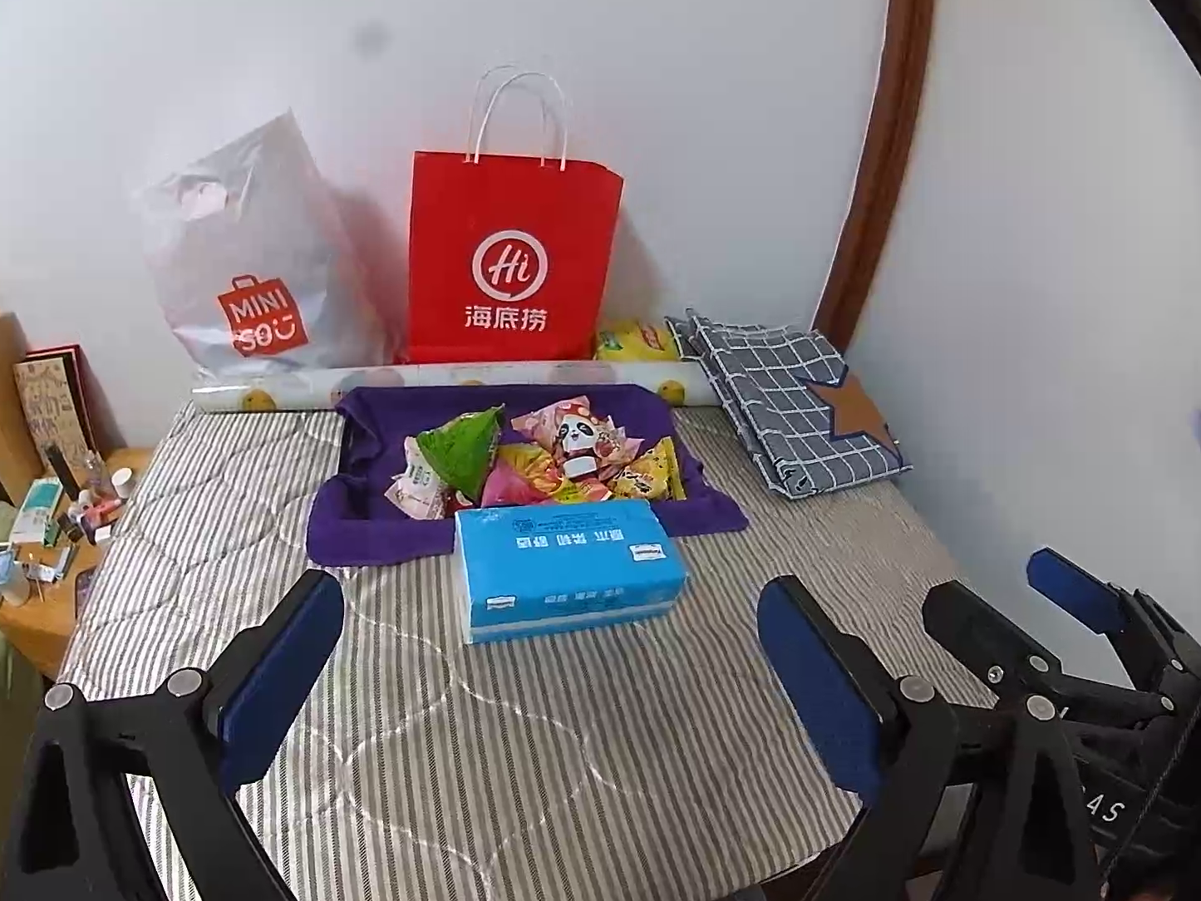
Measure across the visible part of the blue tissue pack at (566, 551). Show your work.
Real size: about 9.3 cm
Opposite edges: (561, 504), (576, 629)
Size in pixels = sqrt((576 - 561)^2 + (629 - 504)^2) = 126 px
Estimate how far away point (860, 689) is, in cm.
6.5
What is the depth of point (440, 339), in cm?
59.2
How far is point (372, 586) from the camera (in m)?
0.367
